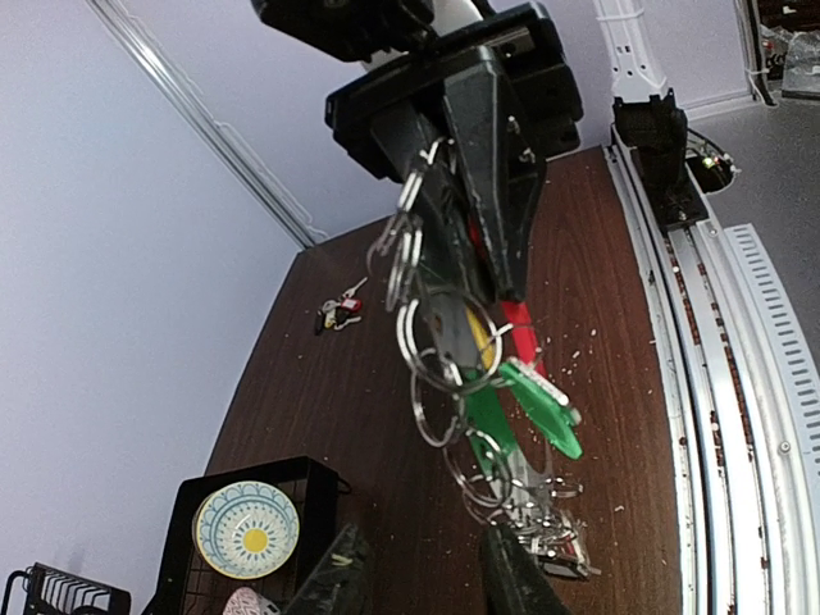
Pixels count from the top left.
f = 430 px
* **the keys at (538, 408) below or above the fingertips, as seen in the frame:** above
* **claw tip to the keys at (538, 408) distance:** 4 centimetres
